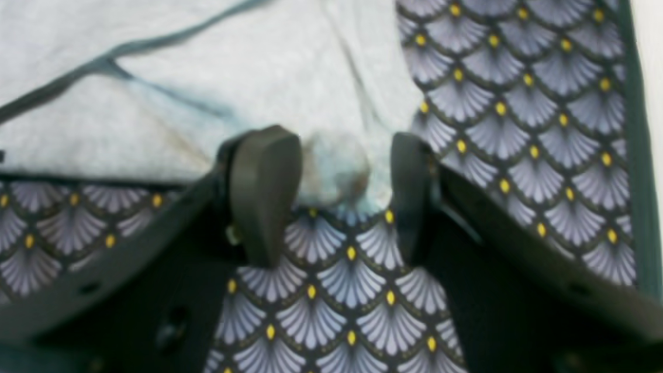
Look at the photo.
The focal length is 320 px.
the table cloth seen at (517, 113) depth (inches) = 6.5
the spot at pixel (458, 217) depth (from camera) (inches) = 3.0
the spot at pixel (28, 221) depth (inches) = 5.9
